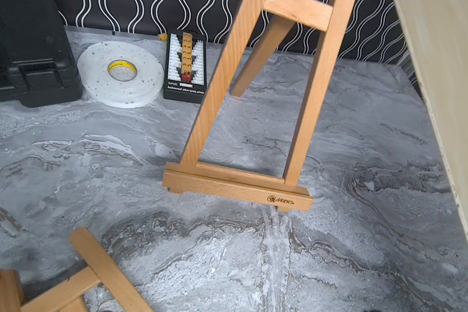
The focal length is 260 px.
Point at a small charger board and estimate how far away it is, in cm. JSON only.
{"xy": [185, 80], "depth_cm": 41.0}
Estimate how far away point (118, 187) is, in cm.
32.5
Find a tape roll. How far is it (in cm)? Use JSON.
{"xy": [106, 60], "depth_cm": 39.3}
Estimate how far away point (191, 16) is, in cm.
47.0
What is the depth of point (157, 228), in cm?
31.8
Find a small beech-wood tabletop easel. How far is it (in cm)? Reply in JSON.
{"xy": [187, 176], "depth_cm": 29.7}
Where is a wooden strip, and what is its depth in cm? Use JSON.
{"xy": [86, 244], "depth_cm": 25.7}
